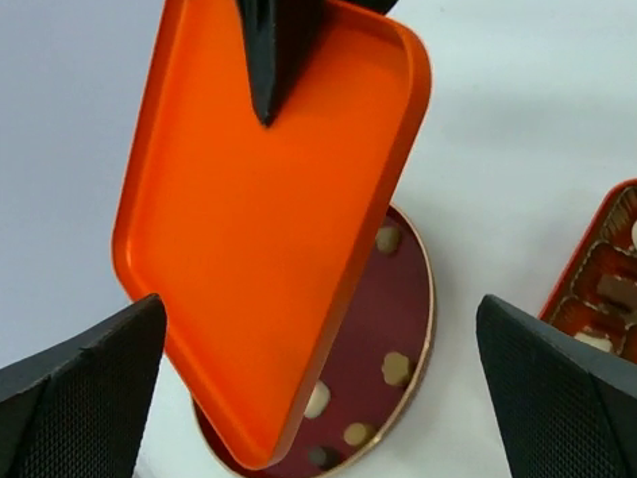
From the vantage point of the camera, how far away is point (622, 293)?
349 millimetres

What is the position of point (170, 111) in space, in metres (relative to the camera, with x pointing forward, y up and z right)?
(0.301, 0.072, -0.083)

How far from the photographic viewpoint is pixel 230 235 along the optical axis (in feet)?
0.829

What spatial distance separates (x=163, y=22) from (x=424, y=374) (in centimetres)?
32.3

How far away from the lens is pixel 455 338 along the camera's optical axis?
43.6cm

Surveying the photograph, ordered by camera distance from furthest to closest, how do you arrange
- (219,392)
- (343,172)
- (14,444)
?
(219,392)
(343,172)
(14,444)

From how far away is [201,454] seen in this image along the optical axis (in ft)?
1.820

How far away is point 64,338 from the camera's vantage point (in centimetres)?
71.3

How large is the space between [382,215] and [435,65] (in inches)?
18.50

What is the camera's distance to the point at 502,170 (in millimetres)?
480

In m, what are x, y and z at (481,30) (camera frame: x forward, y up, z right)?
(0.575, 0.228, 0.178)

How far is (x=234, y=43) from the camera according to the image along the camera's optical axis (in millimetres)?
254

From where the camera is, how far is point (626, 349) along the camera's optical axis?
0.328m

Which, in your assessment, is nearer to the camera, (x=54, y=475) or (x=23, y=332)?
(x=54, y=475)

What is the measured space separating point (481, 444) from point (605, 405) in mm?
336

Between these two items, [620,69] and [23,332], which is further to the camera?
[23,332]

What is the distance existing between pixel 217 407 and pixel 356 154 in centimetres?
14.1

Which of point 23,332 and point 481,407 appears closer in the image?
point 481,407

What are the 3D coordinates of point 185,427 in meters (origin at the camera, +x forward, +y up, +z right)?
(0.587, -0.209, -0.147)

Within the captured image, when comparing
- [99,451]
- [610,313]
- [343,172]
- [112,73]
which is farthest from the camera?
[112,73]

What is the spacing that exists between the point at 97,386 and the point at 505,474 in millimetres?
343

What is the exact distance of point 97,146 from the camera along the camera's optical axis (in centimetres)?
66.3

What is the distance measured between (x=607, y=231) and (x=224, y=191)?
0.857 ft
